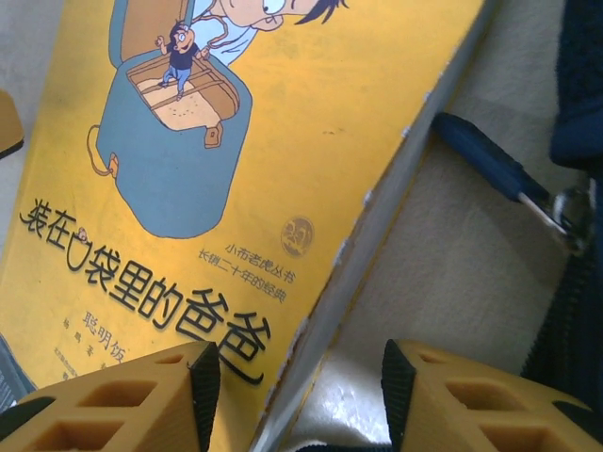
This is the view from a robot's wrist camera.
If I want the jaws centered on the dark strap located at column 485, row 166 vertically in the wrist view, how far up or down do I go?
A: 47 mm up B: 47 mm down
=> A
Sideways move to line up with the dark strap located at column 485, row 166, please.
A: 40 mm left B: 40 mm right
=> B
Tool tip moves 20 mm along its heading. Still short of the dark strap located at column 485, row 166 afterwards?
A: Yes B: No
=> B
